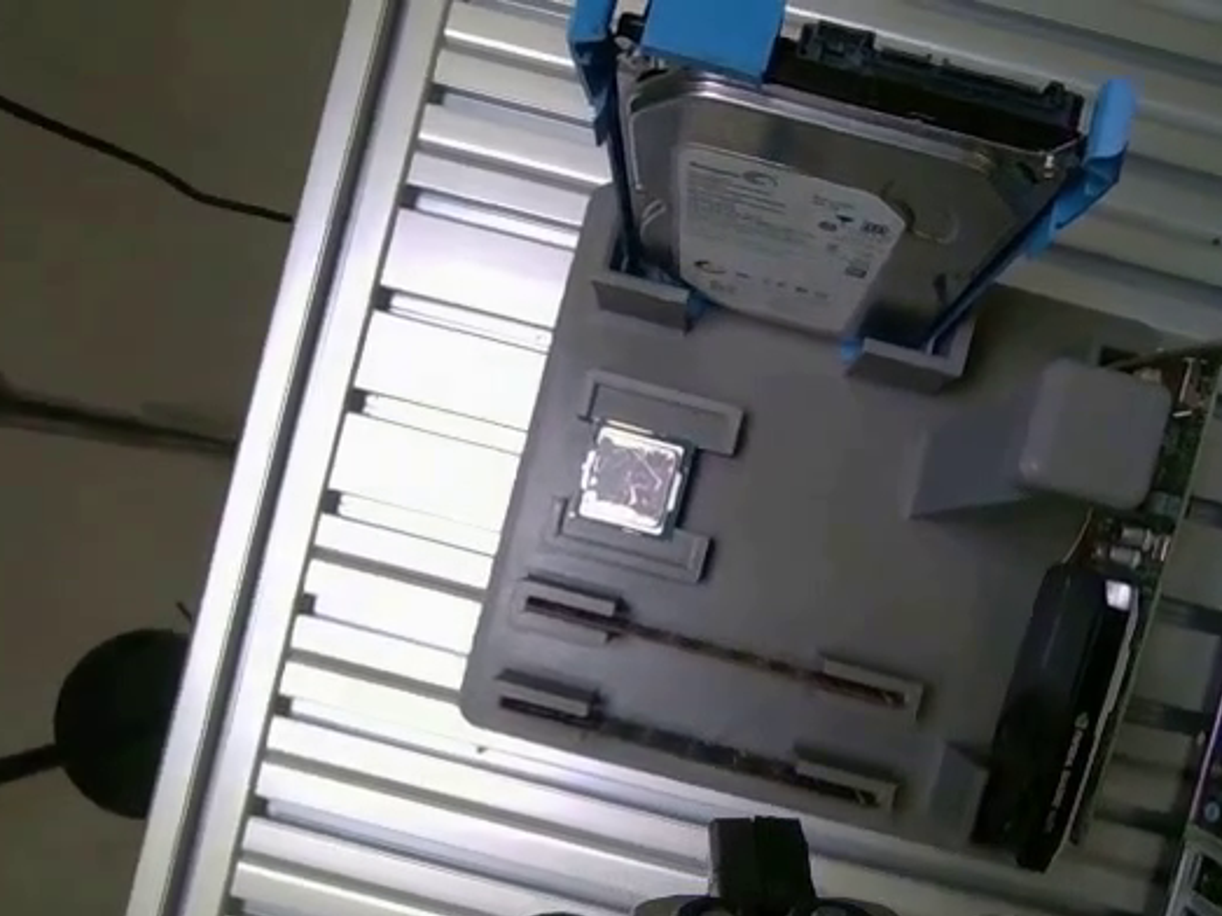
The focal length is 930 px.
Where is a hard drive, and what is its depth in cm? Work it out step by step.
Position in the image: (842, 197)
Opposite edges: (623, 129), (1026, 230)
Size in pixels = √((1026 - 623)² + (230 - 129)²) = 415 px
Actual size ≈ 9.9 cm
Depth = focal length × actual size / size in pixels = 930 × 9.9 / 415 = 22.2 cm
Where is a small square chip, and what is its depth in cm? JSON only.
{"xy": [634, 480], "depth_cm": 32.7}
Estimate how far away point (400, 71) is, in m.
0.343
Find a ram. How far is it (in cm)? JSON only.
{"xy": [723, 653], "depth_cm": 33.7}
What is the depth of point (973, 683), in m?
0.337
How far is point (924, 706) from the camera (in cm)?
33.7
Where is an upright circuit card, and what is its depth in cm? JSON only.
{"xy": [1075, 678], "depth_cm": 26.7}
